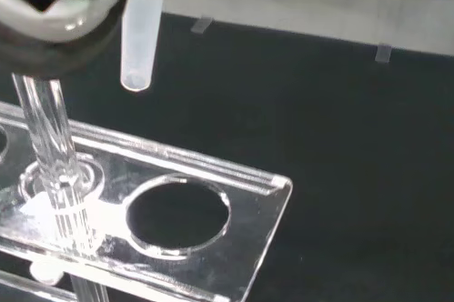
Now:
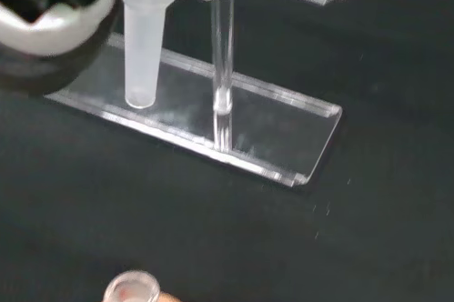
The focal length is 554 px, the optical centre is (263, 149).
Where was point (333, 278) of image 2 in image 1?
out of view
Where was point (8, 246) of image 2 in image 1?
out of view
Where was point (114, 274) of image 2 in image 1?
out of view
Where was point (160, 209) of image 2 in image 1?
out of view
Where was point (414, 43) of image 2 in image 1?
[362, 234]
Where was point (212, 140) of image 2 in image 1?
out of view
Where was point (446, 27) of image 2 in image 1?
[398, 207]
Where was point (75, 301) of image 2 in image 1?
out of view
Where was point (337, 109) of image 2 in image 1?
out of view
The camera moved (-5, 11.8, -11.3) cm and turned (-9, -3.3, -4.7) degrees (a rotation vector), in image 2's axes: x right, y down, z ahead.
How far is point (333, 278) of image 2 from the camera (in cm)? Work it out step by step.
Same point in image 1: out of view, so can't triangulate
Depth by eye ≈ 40.1 cm
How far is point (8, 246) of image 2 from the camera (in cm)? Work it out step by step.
Same point in image 1: out of view, so can't triangulate
Depth by eye ≈ 40.5 cm
